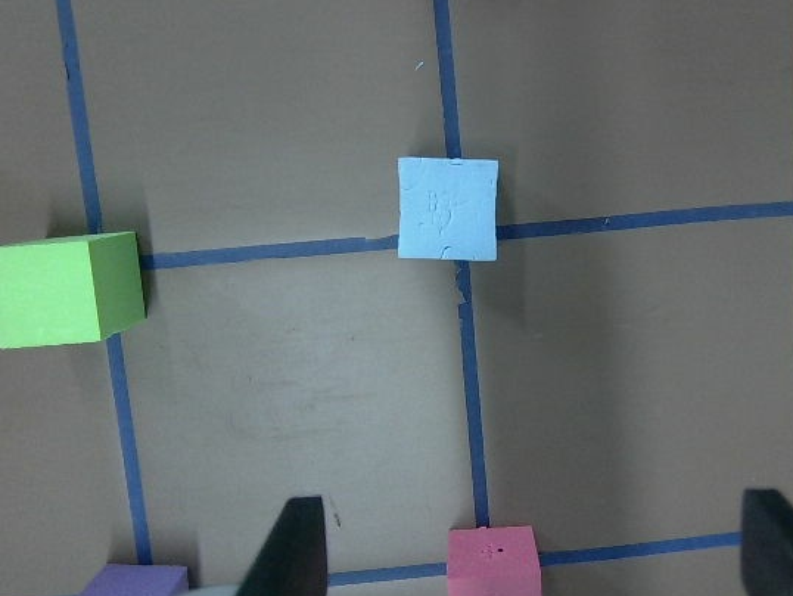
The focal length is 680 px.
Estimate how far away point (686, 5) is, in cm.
45.5
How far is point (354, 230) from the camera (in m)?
0.465
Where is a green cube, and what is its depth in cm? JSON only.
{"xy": [67, 289], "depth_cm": 40.3}
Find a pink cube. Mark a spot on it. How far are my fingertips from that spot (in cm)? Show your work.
Where the fingertips would meet: at (528, 507), depth ≈ 16.0 cm
Pink cube: at (494, 571), depth ≈ 44.2 cm
Ahead = object depth − fingertip depth = 44.2 − 16.0 = 28.2 cm
Right of the fingertips ≈ 0.0 cm
Down from the fingertips ≈ 14.3 cm
Distance = √(ahead² + right² + down²) = √(28.2² + 0.0² + 14.3²) = 31.6 cm
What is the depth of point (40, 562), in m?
0.484
